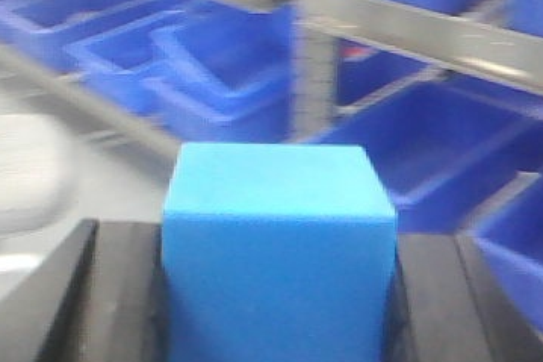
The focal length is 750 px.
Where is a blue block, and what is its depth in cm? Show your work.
Position in the image: (280, 230)
Edges: (168, 280), (389, 280)
Apparent span = 389 - 168 = 221 px
Physical span ≈ 3.1 cm
Distance from the camera = focal length * physical span / apparent span = 750 * 3.1 / 221 = 10.5 cm
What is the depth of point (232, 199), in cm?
10.5
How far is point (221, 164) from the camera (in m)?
0.119
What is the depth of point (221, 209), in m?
0.102
